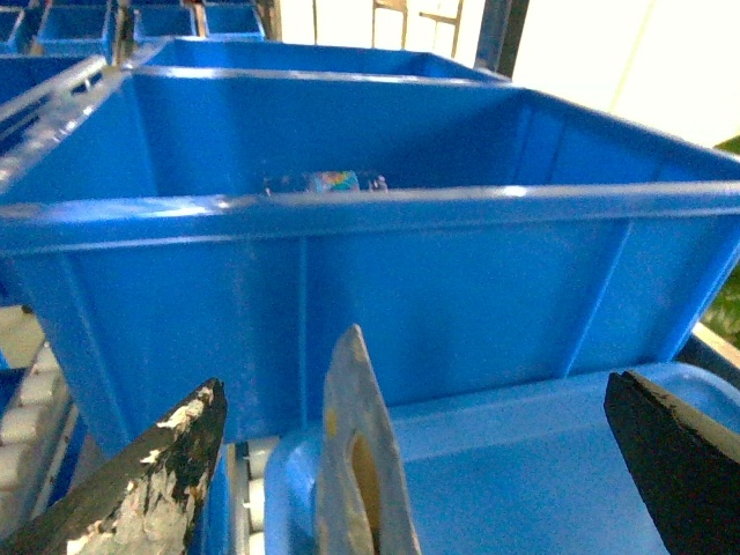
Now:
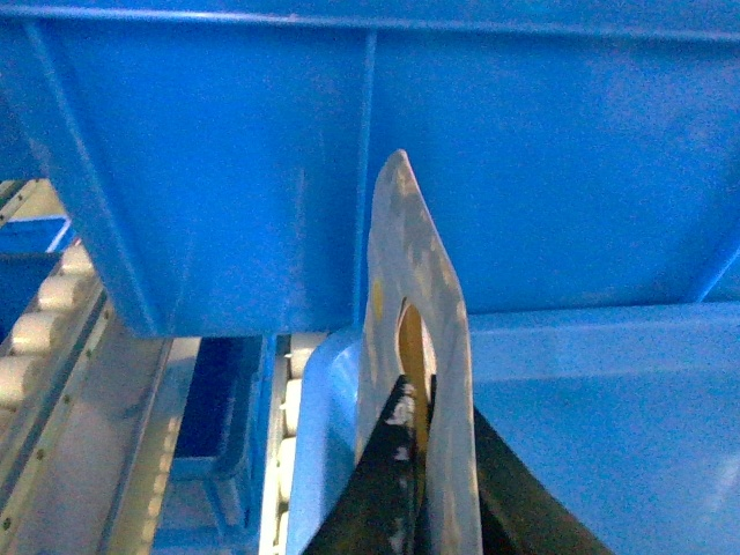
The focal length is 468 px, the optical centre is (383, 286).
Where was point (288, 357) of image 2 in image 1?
[247, 459]
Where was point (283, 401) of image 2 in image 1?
[247, 500]
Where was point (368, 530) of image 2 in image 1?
on the gripper
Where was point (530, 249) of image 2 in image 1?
[434, 353]
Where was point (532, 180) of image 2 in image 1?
[428, 309]
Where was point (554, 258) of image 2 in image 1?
[454, 357]
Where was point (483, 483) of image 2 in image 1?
on the gripper
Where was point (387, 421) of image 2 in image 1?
on the gripper
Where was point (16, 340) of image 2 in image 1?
out of view
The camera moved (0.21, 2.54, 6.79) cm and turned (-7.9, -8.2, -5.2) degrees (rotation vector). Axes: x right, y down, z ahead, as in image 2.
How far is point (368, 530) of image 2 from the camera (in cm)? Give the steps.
Match in image 1: it moves with the camera, so can't triangulate
Estimated depth ≈ 6.0 cm
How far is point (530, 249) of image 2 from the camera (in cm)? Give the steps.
Match in image 1: (434, 353)
Lens distortion: small
Without the rotation = (434, 353) rotated by (7.9, 8.2, 5.2) degrees = (499, 296)
Shift in y = 296 − 249 = 47 px
Pixels from centre = 296 − 286 = 10 px
Depth = (focal length × move down − pixels from centre × move ahead) / shift = (468 × 2.54 − 10 × 6.79) / 47 = (1188.72 − 67.9) / 47 = 1120.82 / 47 = 23.8 cm
